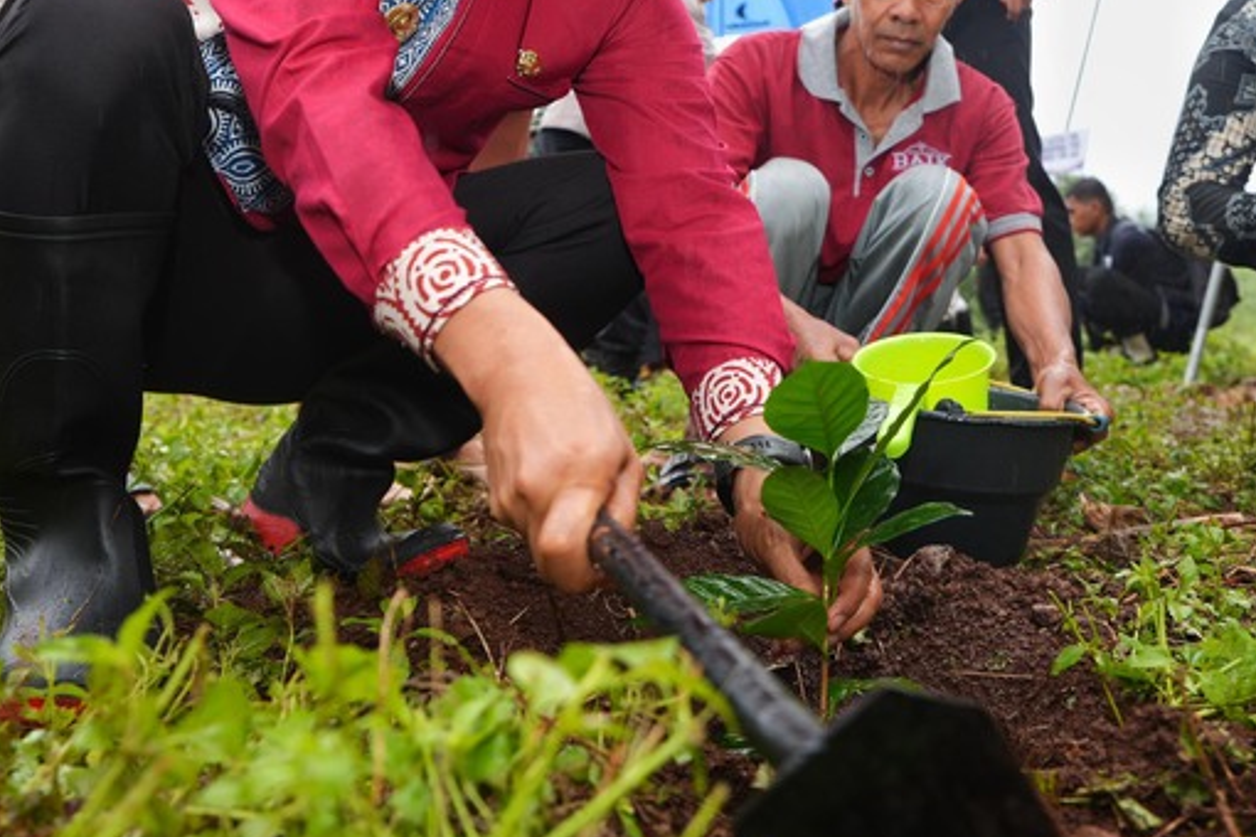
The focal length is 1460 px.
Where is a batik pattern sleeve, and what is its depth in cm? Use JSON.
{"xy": [333, 20], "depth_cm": 101.1}
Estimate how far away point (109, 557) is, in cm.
107.0
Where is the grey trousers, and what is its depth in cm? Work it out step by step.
Location: (885, 249)
Edges: (762, 227), (974, 264)
Size in the image = √((974 − 762)² + (264 − 227)²) = 215 px
True size ≈ 28.3 cm
Depth = focal length × true size / size in the image = 1460 × 28.3 / 215 = 192.2 cm
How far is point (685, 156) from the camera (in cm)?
130.7
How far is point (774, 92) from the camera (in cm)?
206.3
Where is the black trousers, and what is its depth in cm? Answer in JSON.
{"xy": [242, 279], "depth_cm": 122.1}
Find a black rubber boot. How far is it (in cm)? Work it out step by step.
Location: (65, 414)
Edges: (60, 217), (70, 680)
Size in the image = √((70 − 60)² + (680 − 217)²) = 463 px
True size ≈ 33.9 cm
Depth = focal length × true size / size in the image = 1460 × 33.9 / 463 = 106.9 cm
